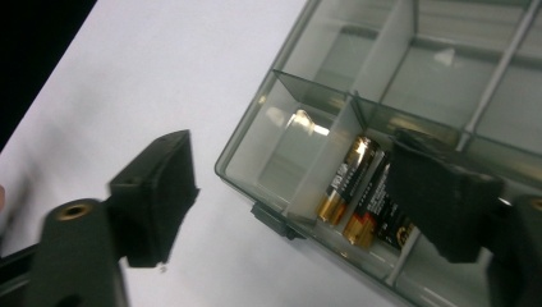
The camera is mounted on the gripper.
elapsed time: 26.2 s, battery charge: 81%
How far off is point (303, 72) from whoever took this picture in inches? ~7.6 in
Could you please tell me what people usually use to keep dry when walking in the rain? People usually use an umbrella or a raincoat to keep dry.
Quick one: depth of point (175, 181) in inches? ~3.3 in
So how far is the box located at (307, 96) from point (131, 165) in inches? ~4.4 in
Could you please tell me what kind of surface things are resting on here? They are resting on a plain white or light grey surface.
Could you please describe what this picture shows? A robot's or hand-held gripper's dark fingers are positioned over a clear plastic organizer with several compartments, one of which holds a few black and copper-coloured batteries.
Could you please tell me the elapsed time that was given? The elapsed time given is 26.2 s.
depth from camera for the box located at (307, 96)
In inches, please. ~6.4 in
